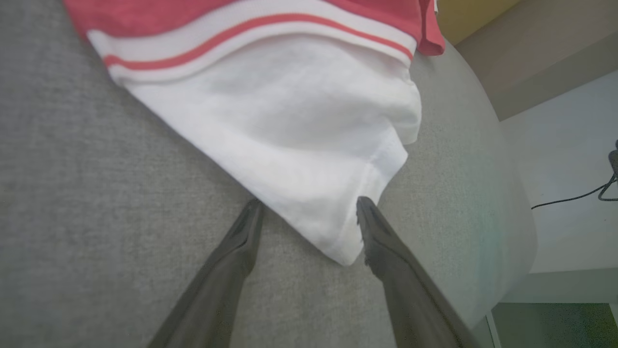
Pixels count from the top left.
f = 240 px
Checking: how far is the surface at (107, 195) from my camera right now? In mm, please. 74 mm
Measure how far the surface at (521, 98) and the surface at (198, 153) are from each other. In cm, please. 90 cm
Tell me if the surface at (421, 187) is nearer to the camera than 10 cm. no
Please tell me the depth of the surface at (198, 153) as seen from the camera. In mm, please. 95 mm
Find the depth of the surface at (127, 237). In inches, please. 3 in
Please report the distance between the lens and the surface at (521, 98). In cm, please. 65 cm
